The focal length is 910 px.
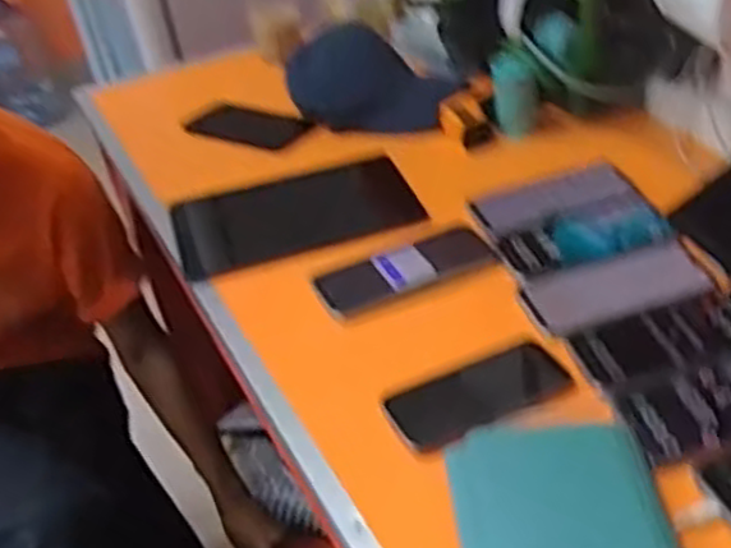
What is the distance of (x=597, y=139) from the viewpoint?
106.3 cm

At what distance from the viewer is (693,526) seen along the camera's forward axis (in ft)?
1.926

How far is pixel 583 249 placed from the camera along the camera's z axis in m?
0.858

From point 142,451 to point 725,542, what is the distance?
3.195ft

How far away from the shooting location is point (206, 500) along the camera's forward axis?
140.8 cm

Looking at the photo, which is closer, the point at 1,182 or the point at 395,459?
the point at 395,459

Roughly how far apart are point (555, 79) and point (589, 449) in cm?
58.5

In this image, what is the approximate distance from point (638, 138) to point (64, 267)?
0.701m

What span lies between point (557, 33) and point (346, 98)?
0.268 m

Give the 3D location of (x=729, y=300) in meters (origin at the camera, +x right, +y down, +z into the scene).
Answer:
(0.315, 0.023, 0.763)

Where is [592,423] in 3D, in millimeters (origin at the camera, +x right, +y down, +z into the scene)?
(164, 108, 640)

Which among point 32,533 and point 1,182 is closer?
point 32,533

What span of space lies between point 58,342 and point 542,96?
714mm

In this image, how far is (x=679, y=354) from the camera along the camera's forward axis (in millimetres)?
724

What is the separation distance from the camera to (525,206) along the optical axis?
3.034ft

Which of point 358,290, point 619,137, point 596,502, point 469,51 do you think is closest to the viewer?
point 596,502

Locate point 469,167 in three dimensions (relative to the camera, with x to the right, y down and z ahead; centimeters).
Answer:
(12.0, -12.0, 104.3)

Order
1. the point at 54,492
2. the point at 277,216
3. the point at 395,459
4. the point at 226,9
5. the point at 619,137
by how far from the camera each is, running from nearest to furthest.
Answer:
the point at 395,459
the point at 54,492
the point at 619,137
the point at 226,9
the point at 277,216

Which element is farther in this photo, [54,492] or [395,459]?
[54,492]

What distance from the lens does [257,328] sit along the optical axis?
821 millimetres

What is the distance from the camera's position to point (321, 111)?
1.151 metres

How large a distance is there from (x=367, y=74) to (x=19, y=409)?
636 millimetres

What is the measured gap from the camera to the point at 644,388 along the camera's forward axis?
0.696m
